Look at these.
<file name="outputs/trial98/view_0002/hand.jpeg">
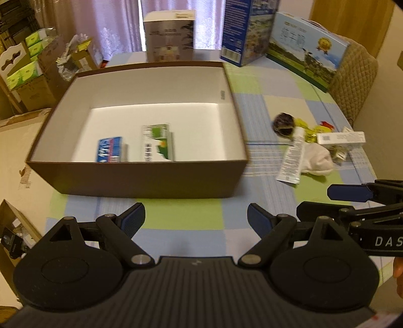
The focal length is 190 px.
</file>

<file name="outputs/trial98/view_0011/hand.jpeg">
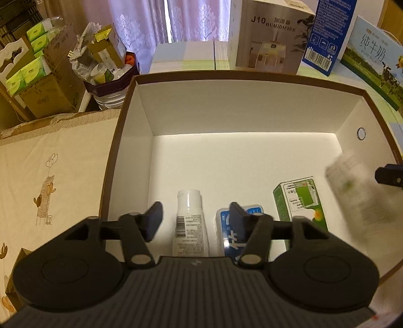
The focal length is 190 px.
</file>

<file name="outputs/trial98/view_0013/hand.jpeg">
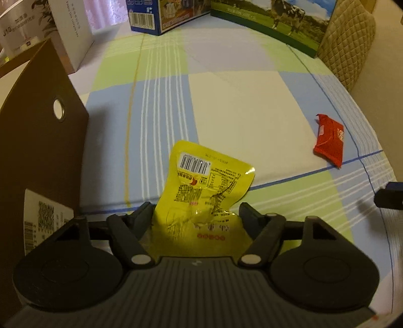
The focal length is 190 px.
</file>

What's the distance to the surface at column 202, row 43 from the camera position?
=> Around 29.1 cm
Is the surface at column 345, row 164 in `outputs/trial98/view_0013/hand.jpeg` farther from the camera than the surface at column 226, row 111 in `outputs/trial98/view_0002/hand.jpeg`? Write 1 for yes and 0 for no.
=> 0
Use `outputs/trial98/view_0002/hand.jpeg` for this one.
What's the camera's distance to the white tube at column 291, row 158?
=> Around 34.9 cm
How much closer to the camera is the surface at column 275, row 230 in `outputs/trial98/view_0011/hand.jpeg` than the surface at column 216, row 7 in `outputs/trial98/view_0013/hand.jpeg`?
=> 25.0 cm
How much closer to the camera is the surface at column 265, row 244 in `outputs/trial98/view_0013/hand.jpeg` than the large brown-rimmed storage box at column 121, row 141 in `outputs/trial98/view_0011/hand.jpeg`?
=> 9.1 cm
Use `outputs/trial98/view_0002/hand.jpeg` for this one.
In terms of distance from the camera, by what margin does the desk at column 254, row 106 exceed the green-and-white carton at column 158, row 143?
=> Around 11.5 cm
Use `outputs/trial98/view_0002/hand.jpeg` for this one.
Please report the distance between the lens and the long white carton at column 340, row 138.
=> Around 31.7 cm
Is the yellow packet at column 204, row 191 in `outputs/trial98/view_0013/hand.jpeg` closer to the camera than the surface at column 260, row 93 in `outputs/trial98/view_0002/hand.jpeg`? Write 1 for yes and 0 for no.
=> 1
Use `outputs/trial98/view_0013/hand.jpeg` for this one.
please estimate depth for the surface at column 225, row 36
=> Around 31.0 cm
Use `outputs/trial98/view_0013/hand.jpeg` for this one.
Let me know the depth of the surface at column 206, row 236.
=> Around 13.6 cm
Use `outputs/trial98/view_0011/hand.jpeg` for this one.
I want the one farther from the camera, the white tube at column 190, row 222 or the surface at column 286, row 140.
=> The surface at column 286, row 140
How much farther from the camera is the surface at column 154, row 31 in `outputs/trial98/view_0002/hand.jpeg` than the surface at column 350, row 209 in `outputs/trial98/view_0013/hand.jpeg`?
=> 23.0 cm
